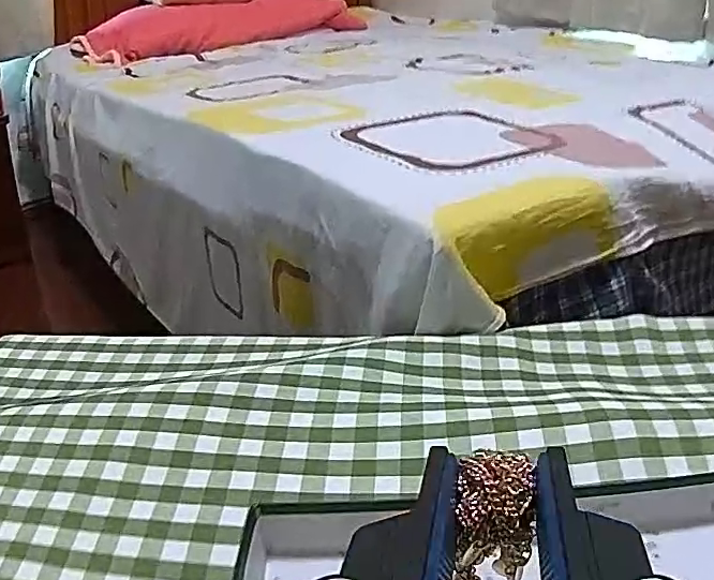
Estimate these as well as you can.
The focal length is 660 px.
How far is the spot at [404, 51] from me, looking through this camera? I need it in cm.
About 153.3 cm.
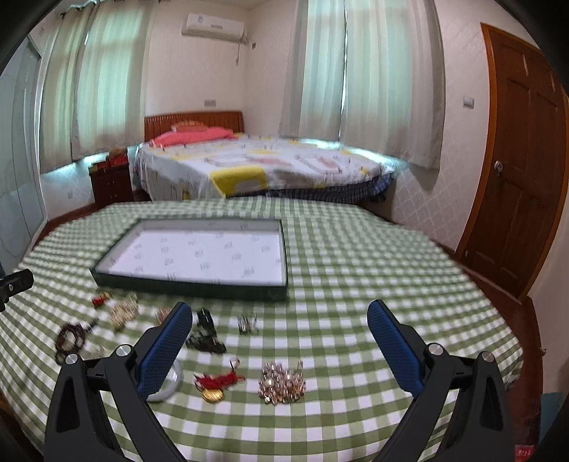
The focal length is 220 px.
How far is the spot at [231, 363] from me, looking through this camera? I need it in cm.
About 19.2 cm.
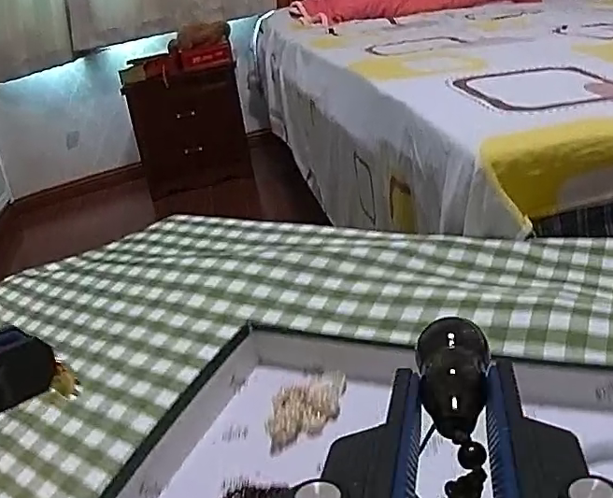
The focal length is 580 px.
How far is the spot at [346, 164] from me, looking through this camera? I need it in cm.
About 106.9 cm.
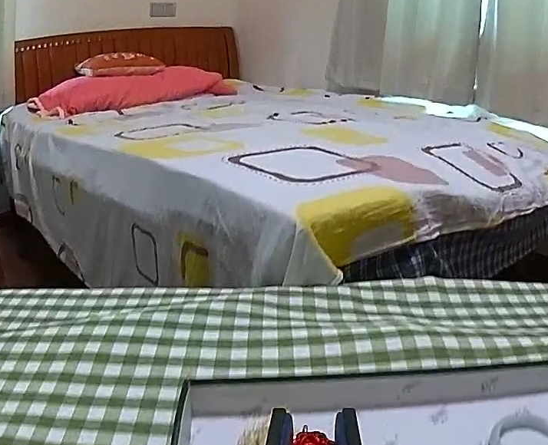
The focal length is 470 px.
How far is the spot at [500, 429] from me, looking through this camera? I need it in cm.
About 30.7 cm.
